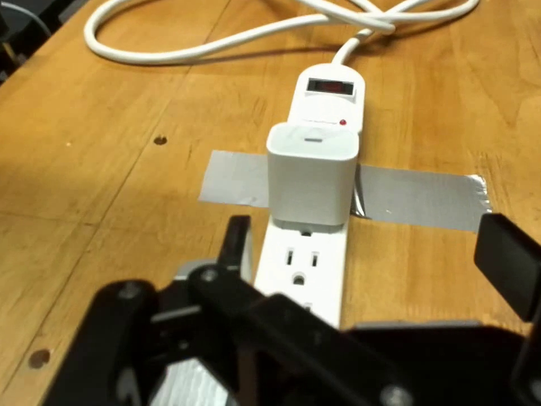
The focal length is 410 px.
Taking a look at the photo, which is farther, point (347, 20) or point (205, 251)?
point (347, 20)

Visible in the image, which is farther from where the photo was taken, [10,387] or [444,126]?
[444,126]

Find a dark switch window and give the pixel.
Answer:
[330,86]

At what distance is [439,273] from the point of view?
0.759 ft

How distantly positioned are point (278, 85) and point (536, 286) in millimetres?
291

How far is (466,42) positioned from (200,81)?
0.834 ft

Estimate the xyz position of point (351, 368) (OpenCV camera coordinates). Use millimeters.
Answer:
(14, 29, 71)

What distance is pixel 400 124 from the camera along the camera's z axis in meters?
0.315

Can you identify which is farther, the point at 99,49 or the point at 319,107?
the point at 99,49

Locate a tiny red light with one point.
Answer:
[343, 122]

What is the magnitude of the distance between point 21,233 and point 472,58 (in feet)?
1.258

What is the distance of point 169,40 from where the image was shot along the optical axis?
0.404 m

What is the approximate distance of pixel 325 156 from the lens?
0.617 feet

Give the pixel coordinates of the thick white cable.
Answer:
[168, 57]

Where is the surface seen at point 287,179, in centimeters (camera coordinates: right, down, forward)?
(0.8, -1.1, 20.0)

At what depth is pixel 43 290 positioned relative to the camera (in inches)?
9.46

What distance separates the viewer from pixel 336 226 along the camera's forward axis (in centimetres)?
22.2

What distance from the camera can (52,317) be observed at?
0.230 meters

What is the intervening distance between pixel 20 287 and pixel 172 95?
183 millimetres

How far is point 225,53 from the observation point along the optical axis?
1.269 ft

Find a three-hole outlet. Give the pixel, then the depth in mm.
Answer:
[302, 264], 212 mm
